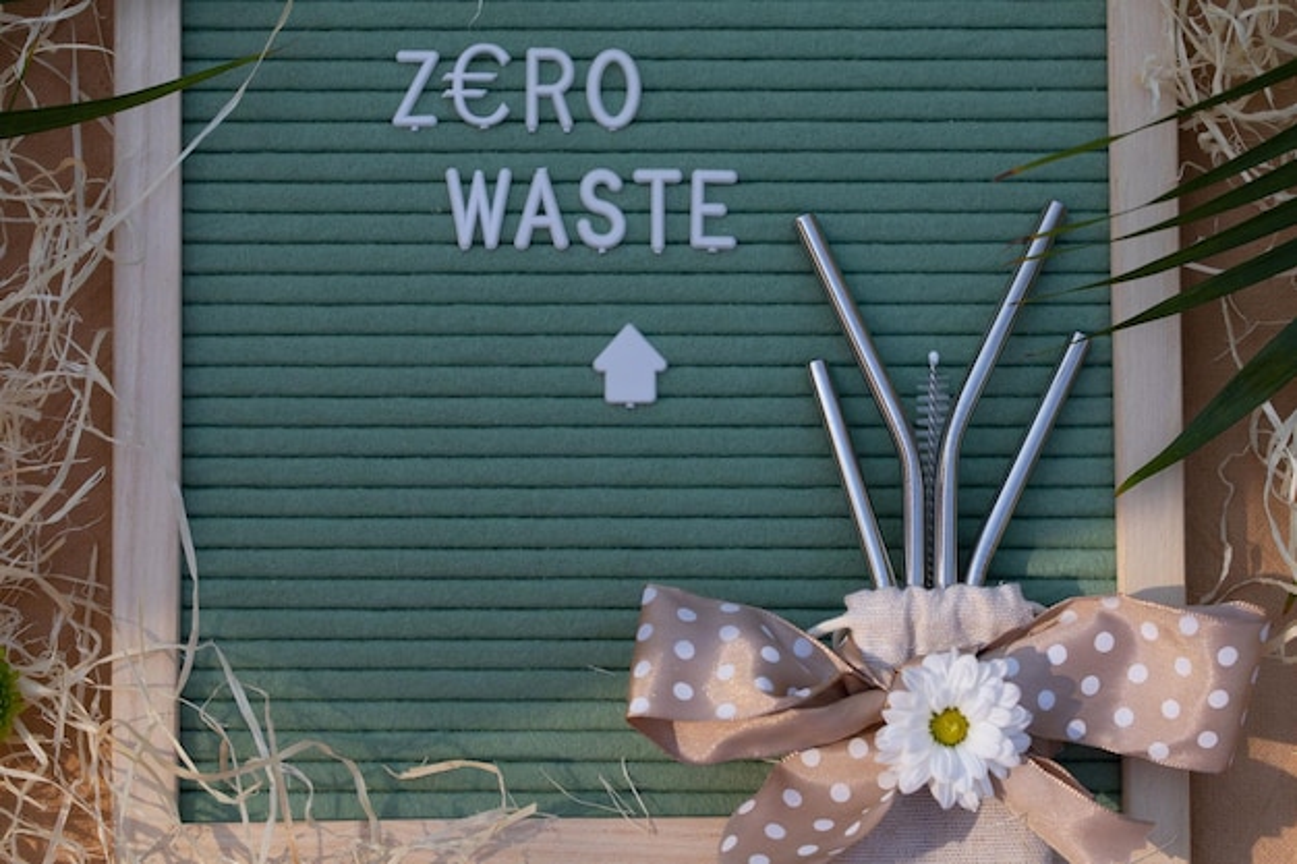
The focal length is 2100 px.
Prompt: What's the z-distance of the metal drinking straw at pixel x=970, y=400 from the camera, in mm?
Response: 548 mm

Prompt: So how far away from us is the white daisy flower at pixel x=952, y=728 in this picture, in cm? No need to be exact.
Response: 53 cm

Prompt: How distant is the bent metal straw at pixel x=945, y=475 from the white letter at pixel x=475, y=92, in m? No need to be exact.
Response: 0.16 m

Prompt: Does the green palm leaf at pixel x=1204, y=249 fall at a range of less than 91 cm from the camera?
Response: Yes

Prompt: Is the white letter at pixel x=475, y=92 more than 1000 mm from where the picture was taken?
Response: No

